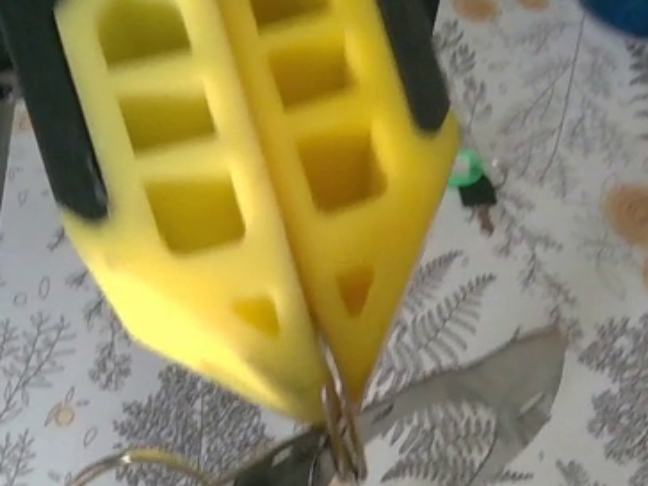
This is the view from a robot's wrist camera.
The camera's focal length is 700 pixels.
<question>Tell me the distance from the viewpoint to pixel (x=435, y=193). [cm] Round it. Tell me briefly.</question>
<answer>The distance from the camera to pixel (x=435, y=193) is 9 cm.</answer>
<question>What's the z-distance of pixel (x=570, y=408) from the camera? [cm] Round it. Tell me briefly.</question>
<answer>The depth of pixel (x=570, y=408) is 29 cm.</answer>
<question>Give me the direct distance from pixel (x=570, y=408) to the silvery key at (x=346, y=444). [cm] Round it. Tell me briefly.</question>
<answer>The straight-line distance between pixel (x=570, y=408) and the silvery key at (x=346, y=444) is 23 cm.</answer>
